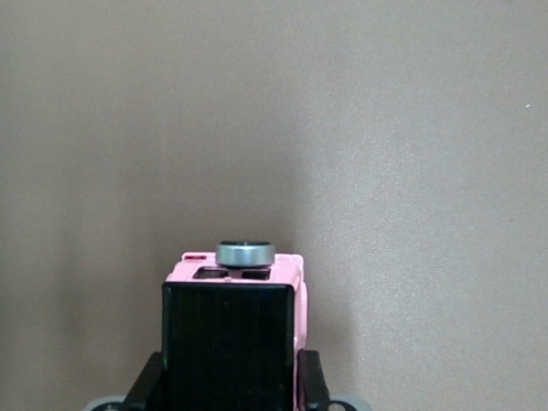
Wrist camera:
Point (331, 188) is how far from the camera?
I'd estimate 18.1 centimeters.
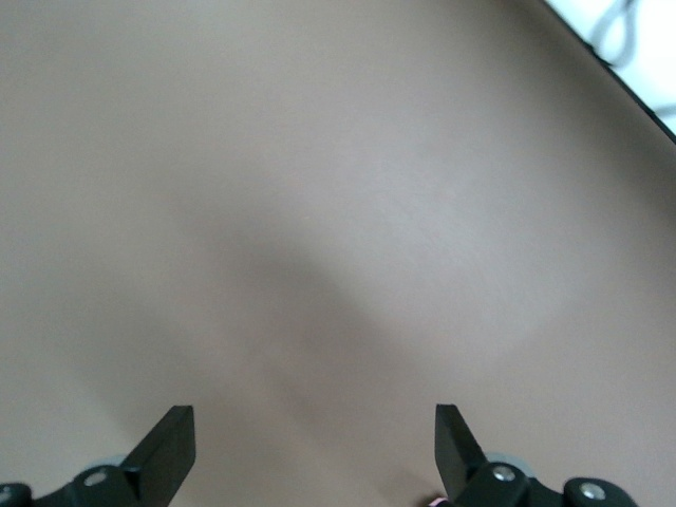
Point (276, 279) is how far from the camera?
I'd estimate 48.3 centimeters.
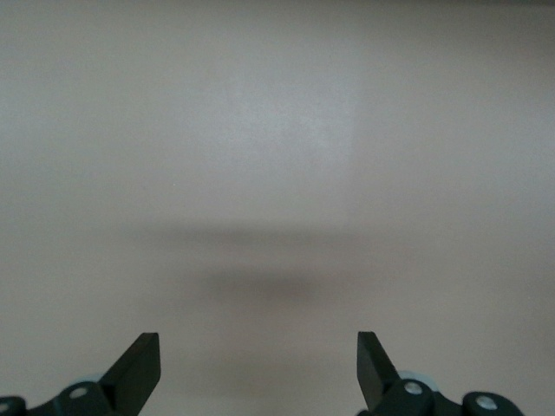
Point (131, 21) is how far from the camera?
I'd estimate 49.1 centimeters.
